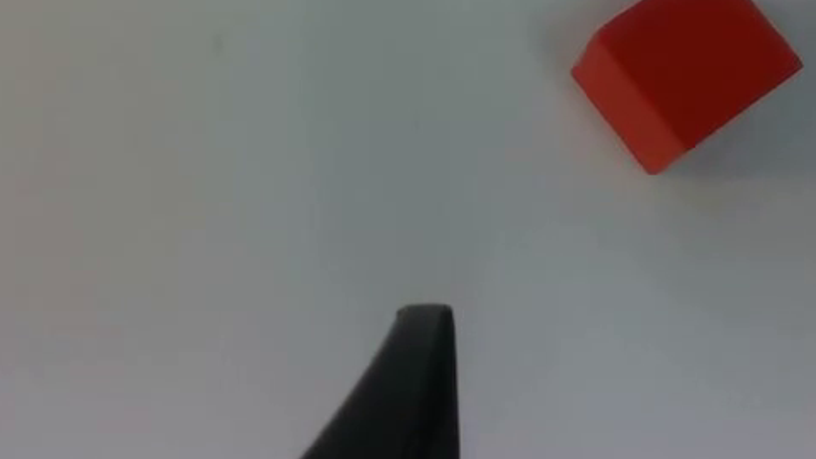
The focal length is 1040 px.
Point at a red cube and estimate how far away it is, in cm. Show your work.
Pixel: (691, 53)
Endpoints: (605, 117), (758, 7)
Size in pixels = sqrt((758 - 605)**2 + (117 - 7)**2) = 188 px
Actual size ~ 6.4 cm
Distance = focal length * actual size / size in pixels = 1040 * 6.4 / 188 = 35.4 cm
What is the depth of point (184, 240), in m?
0.35
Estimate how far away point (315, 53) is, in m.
0.37
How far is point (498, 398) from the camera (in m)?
0.34
